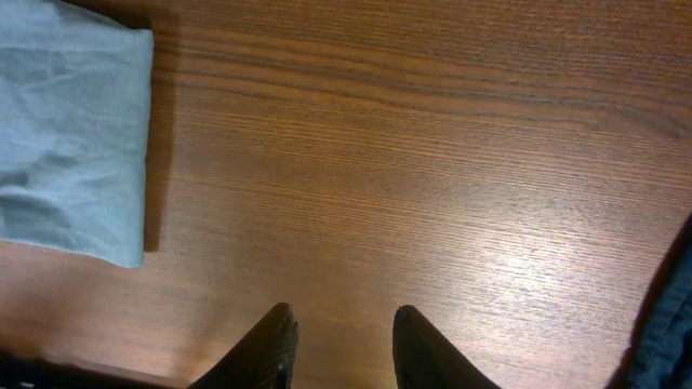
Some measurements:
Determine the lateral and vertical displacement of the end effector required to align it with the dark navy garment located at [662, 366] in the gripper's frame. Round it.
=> right: 22 cm; down: 14 cm
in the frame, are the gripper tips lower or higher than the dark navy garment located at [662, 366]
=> higher
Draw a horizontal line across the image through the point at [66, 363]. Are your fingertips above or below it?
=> above
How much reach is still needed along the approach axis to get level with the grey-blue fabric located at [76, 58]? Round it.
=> 18 cm
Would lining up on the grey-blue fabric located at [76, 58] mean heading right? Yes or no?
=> no
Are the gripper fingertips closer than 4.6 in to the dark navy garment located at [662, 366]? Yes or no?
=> no
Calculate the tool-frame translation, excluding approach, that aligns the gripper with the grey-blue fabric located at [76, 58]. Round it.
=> left: 18 cm; up: 6 cm
